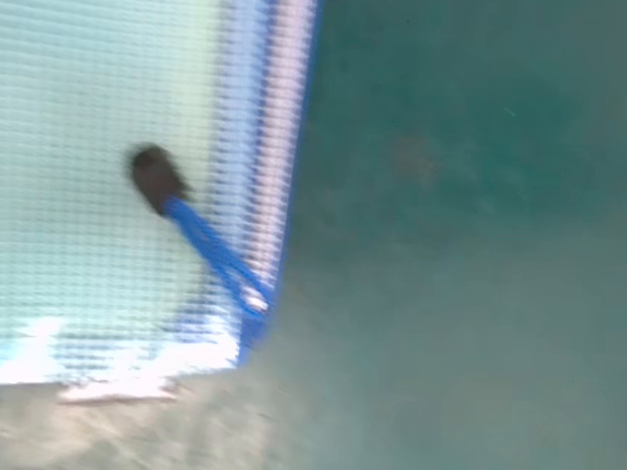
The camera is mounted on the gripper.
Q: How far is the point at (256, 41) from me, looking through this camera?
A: 14.8 centimeters
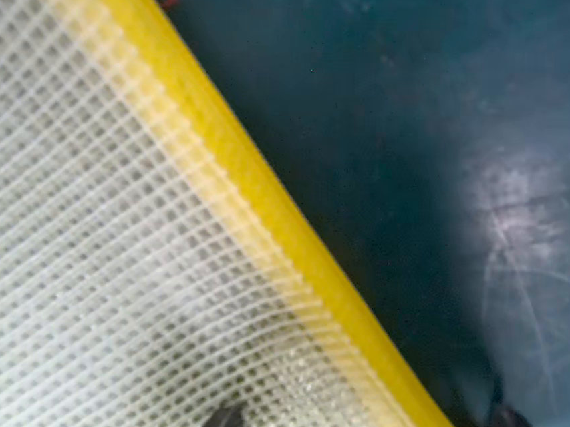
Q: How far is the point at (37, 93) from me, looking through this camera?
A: 7.6 centimeters
